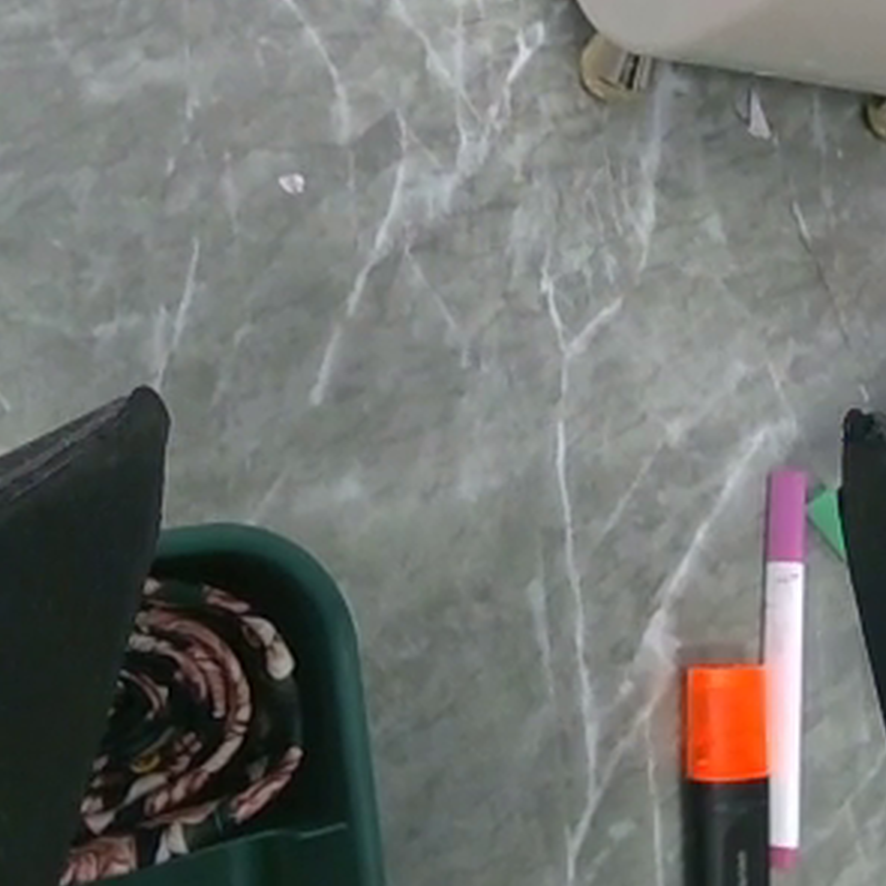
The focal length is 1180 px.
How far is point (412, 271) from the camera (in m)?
0.363
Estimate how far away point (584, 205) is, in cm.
39.4
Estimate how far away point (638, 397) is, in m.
0.385
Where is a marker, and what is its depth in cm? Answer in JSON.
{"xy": [785, 533], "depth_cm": 38.7}
